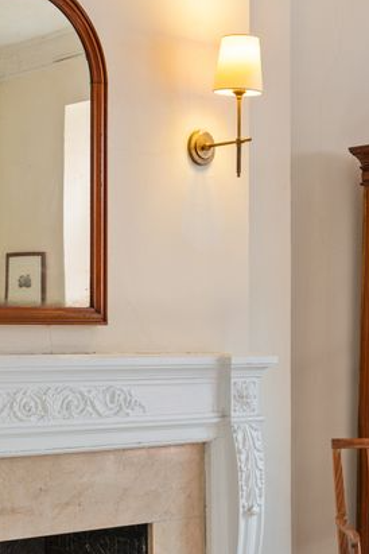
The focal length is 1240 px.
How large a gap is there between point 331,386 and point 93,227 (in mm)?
1365

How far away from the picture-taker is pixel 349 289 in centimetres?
443

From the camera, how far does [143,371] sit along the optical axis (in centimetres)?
331

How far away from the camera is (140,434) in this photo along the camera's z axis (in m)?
3.33

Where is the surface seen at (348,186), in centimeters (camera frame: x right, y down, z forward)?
(58, -32, 444)

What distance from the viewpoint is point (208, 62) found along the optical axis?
3.73m

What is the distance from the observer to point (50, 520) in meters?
3.16

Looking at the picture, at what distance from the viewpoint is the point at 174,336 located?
3572mm

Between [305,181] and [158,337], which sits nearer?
[158,337]

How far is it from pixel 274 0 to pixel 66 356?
5.03 ft

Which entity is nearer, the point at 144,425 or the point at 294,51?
the point at 144,425

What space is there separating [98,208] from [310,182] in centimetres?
118

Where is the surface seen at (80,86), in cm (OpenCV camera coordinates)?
(-28, -51, 336)

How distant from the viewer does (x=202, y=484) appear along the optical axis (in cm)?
352

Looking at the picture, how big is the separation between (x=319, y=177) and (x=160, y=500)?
145 cm

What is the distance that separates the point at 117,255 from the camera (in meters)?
3.45

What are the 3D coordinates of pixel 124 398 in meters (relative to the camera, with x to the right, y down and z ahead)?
(-0.16, 0.32, 3.28)

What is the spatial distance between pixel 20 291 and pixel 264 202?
1.12 metres

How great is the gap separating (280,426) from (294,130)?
1.02m

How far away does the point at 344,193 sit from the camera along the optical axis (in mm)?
4424

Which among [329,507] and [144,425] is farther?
[329,507]
